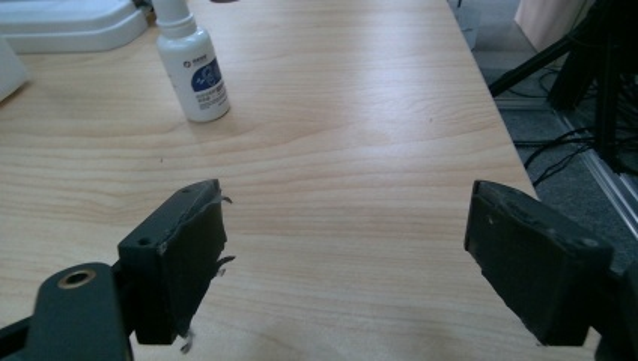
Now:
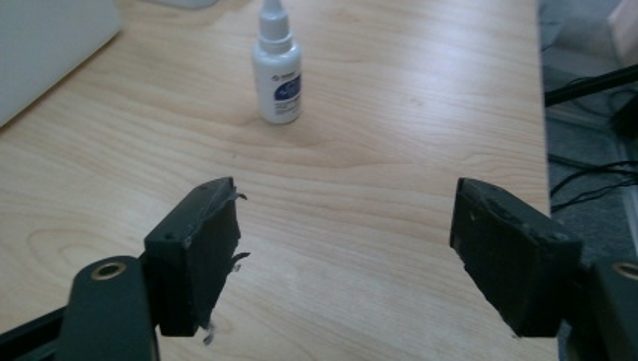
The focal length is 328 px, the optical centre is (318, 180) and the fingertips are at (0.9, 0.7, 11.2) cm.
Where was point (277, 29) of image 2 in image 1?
[176, 8]
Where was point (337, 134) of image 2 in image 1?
[273, 117]
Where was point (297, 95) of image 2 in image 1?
[218, 84]
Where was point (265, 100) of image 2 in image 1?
[185, 95]
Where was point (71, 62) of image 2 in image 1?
out of view
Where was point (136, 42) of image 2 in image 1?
[46, 88]
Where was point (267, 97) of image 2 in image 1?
[185, 90]
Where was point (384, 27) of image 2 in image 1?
[305, 26]
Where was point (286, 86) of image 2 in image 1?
[202, 72]
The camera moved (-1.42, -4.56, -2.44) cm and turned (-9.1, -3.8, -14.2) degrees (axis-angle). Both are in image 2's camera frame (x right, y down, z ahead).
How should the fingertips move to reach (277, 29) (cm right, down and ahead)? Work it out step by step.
In image 1: (176, 8)
Lens distortion: small
Corrected for the turn = (176, 8) rotated by (9.1, 3.8, 14.2) degrees = (244, -91)
Disparity in y = -91 - 29 = -120 px
Pixels from centre = -91 - 180 = -271 px
Depth = (focal length * move down - pixels from centre * move ahead) / disparity = (328 * (-4.56) - (-271) * (-2.44)) / (-120) = (-1495.68 - 661.24) / (-120) = -2156.92 / (-120) = 18.0 cm
Right of the camera = (x - centre x) * depth / focal length = (277 - 318) * 18.0 / 328 = -2.2 cm
Down from the camera = (y - centre y) * depth / focal length = (29 - 180) * 18.0 / 328 = -8.3 cm
Offset = (right, down, depth) - fingertips = (-2.2, -8.3, 18.0) - (0.9, 0.7, 11.2) = (-3.1, -9.0, 6.8) cm
Between the fingers? no
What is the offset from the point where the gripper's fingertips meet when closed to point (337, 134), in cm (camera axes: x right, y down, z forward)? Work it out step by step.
In image 1: (273, 117)
Lens distortion: small
Corrected for the turn = (273, 117) rotated by (9.1, 3.8, 14.2) degrees = (317, 55)
Disparity in y = 55 - 134 = -79 px
Pixels from centre = 55 - 180 = -125 px
Depth = (focal length * move down - pixels from centre * move ahead) / disparity = (328 * (-4.56) - (-125) * (-2.44)) / (-79) = (-1495.68 - 305) / (-79) = -1800.68 / (-79) = 22.8 cm
Right of the camera = (x - centre x) * depth / focal length = (337 - 318) * 22.8 / 328 = 1.3 cm
Down from the camera = (y - centre y) * depth / focal length = (134 - 180) * 22.8 / 328 = -3.2 cm
Offset = (right, down, depth) - fingertips = (1.3, -3.2, 22.8) - (0.9, 0.7, 11.2) = (0.4, -3.9, 11.6) cm
Between the fingers? no
